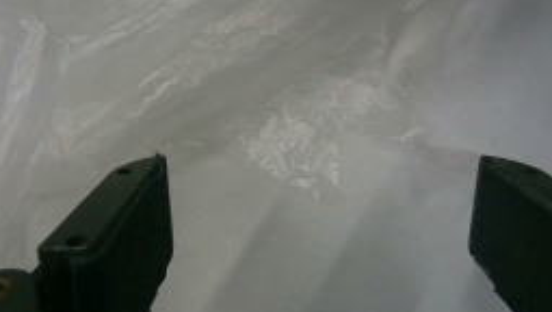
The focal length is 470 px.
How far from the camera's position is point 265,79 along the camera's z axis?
15.9 centimetres

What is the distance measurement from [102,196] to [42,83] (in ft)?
0.35

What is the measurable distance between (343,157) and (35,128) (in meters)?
0.10

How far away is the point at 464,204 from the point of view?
0.13 metres

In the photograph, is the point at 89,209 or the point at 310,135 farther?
the point at 310,135

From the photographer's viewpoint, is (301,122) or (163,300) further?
(301,122)

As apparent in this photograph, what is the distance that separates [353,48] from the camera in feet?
0.53

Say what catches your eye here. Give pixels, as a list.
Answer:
- thin film [206, 76]

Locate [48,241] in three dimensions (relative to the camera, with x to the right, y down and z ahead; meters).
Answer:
(-0.033, 0.012, 0.068)

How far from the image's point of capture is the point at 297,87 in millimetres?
156

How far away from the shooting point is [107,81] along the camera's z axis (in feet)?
0.54

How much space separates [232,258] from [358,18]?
0.10m

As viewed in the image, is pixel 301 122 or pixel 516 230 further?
pixel 301 122

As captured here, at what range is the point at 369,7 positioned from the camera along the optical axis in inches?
6.64

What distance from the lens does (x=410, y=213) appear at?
13.3 centimetres

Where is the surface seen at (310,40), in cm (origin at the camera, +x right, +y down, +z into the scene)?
(1.2, -4.1, 16.5)

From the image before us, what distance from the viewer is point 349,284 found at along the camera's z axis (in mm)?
126

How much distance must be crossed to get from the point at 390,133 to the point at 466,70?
3.5 centimetres
